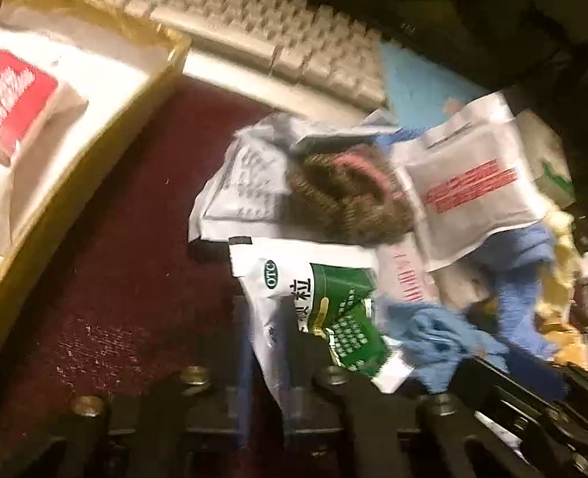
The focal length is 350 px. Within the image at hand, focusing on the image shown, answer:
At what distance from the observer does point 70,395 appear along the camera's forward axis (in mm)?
96

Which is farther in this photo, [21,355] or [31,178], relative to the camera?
[31,178]

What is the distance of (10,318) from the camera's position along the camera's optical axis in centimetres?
9.0

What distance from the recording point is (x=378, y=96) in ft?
0.90

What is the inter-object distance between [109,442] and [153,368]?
0.187ft

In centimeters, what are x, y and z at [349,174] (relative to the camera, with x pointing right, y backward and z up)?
(2.4, -15.3, 2.8)

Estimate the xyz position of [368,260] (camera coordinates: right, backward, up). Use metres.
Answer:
(0.033, -0.155, -0.010)

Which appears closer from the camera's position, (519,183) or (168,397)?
(168,397)

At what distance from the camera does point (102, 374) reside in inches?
4.17

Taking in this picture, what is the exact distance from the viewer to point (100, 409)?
65 mm

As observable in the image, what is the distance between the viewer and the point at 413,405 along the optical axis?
0.08 meters

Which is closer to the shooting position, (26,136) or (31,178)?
(26,136)

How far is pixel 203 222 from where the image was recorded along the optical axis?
0.15 metres

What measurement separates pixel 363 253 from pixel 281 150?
0.245ft

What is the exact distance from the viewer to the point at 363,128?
193 mm

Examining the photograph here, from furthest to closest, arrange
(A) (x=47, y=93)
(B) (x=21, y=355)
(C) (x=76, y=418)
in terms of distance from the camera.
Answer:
1. (A) (x=47, y=93)
2. (B) (x=21, y=355)
3. (C) (x=76, y=418)

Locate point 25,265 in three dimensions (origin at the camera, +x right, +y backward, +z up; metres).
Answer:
(-0.087, -0.091, -0.010)

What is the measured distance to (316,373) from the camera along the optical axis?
0.09 m

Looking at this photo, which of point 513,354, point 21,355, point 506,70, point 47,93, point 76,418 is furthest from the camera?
point 506,70

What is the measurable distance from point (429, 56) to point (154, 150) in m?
0.32

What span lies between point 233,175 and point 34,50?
186mm

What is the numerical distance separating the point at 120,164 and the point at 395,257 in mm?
149

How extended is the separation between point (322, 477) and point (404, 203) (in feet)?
0.43
